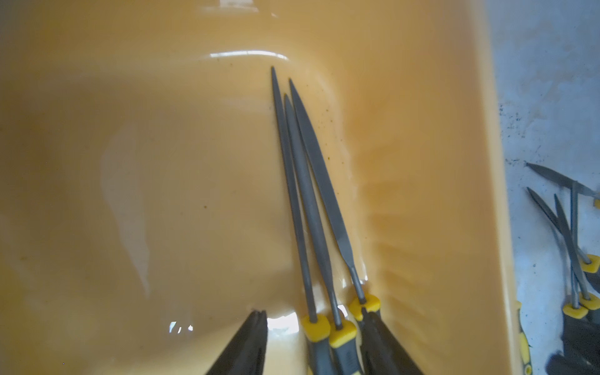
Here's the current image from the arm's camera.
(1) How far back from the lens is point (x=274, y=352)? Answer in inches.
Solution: 4.2 inches, roughly.
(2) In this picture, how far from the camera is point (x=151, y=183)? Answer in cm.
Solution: 8.4 centimeters.
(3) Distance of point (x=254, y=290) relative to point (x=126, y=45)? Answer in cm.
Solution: Around 10.4 centimeters.
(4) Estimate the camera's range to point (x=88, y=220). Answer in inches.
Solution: The depth is 3.1 inches.
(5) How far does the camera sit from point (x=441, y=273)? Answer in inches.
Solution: It's roughly 3.3 inches from the lens.
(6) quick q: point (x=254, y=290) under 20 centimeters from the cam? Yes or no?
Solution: yes
